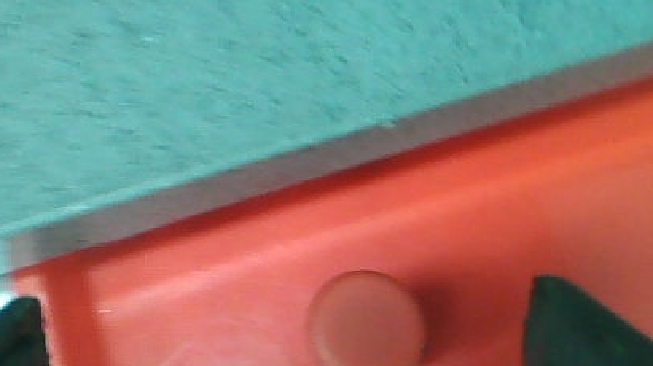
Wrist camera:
[INFO] side shift to align with the red tray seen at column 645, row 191 (mm): 152 right
[INFO] the red tray forward separation from fingertips along the gripper's axis (mm): 199
